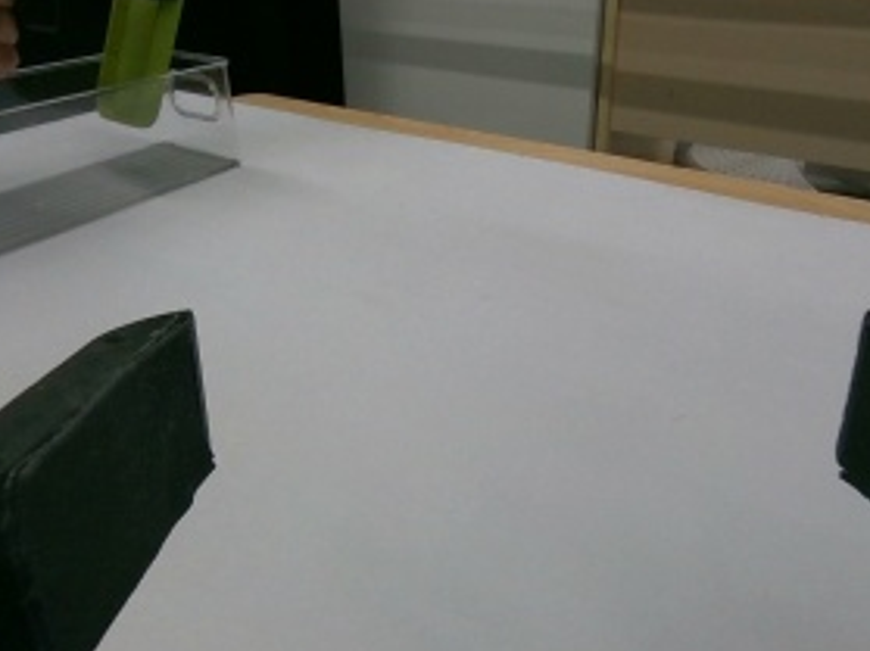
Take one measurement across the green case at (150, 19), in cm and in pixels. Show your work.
Physical span ≈ 4.0 cm
Edge pixels: (112, 12), (176, 24)
Apparent span = √((176 - 112)² + (24 - 12)²) = 65 px
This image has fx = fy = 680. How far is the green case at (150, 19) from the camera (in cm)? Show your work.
Depth = focal length · physical span / apparent span = 680 · 4.0 / 65 = 41.8 cm
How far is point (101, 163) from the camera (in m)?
0.401
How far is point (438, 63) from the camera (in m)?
1.701
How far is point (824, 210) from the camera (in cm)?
45.0
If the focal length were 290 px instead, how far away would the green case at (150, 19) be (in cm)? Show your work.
Depth = focal length · physical span / apparent span = 290 · 4.0 / 65 = 17.8 cm
